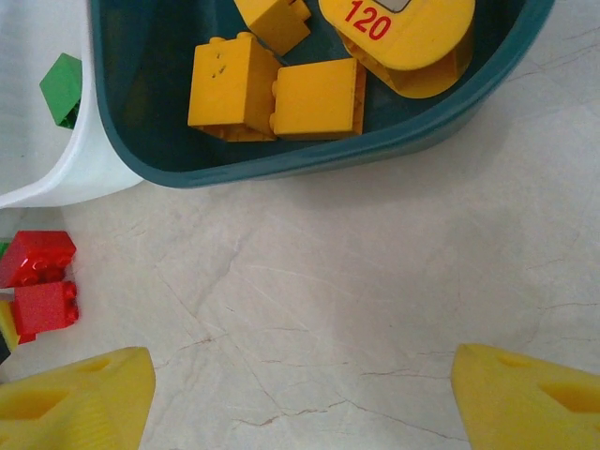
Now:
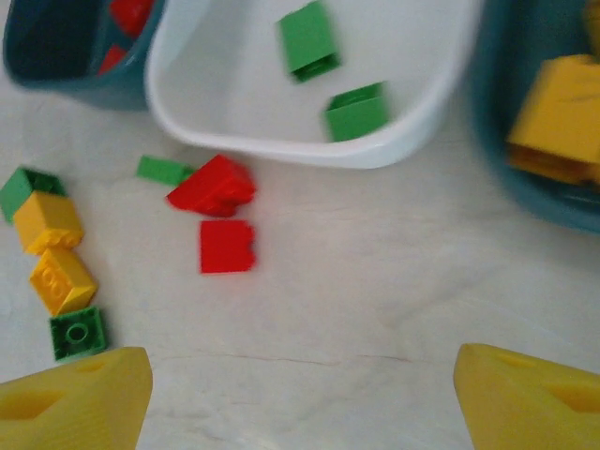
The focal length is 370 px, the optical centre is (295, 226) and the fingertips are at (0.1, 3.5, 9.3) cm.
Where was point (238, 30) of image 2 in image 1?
[18, 103]
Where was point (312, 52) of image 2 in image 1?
[66, 103]
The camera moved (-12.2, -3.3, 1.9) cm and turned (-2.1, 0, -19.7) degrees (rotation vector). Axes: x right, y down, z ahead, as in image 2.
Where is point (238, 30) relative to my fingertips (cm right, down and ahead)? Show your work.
In image 1: (18, 103)
Lens distortion: small
With the camera's turn undone = (18, 103) rotated by (2.1, 0, 19.7) degrees = (74, 0)
Disparity in x = 74 − 238 = -164 px
Pixels from centre = 74 − 295 = -221 px
Depth = (focal length × move right − pixels from centre × move ahead) ÷ disparity = (370 × (-12.2) − (-221) × 1.9) ÷ (-164) = (-4514 − (-419.9)) ÷ (-164) = -4094.1 ÷ (-164) = 25.0 cm
Right of the camera = (x − centre x) × depth ÷ focal length = (238 − 295) × 25.0 ÷ 370 = -3.9 cm
Down from the camera = (y − centre y) × depth ÷ focal length = (30 − 226) × 25.0 ÷ 370 = -13.2 cm
From the fingertips = (right, down, depth) − fingertips = (-3.9, -13.2, 25.0) − (0.1, 3.5, 9.3) = (-4.0, -16.7, 15.7) cm
Between the fingers? no
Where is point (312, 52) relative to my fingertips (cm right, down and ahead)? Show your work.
In image 1: (66, 103)
Lens distortion: small
With the camera's turn undone = (66, 103) rotated by (2.1, 0, 19.7) degrees = (120, 16)
Disparity in x = 120 − 312 = -192 px
Pixels from centre = 120 − 295 = -175 px
Depth = (focal length × move right − pixels from centre × move ahead) ÷ disparity = (370 × (-12.2) − (-175) × 1.9) ÷ (-192) = (-4514 − (-332.5)) ÷ (-192) = -4181.5 ÷ (-192) = 21.8 cm
Right of the camera = (x − centre x) × depth ÷ focal length = (312 − 295) × 21.8 ÷ 370 = 1.0 cm
Down from the camera = (y − centre y) × depth ÷ focal length = (52 − 226) × 21.8 ÷ 370 = -10.3 cm
From the fingertips = (right, down, depth) − fingertips = (1.0, -10.3, 21.8) − (0.1, 3.5, 9.3) = (0.9, -13.8, 12.5) cm
Between the fingers? no
